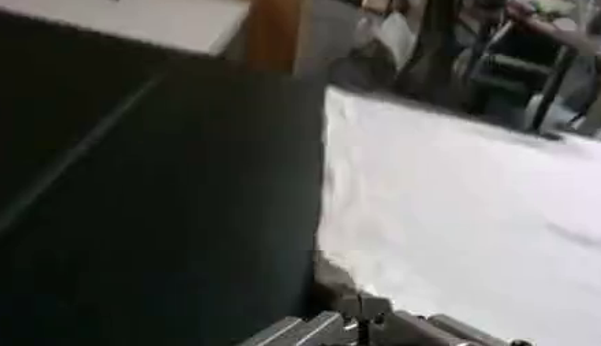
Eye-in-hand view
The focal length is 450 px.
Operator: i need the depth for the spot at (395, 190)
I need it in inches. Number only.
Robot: 17.4
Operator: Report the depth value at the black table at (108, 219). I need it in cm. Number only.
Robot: 34.2
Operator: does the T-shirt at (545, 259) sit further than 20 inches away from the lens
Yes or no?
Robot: No.
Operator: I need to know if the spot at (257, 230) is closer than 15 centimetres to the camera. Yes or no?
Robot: No.
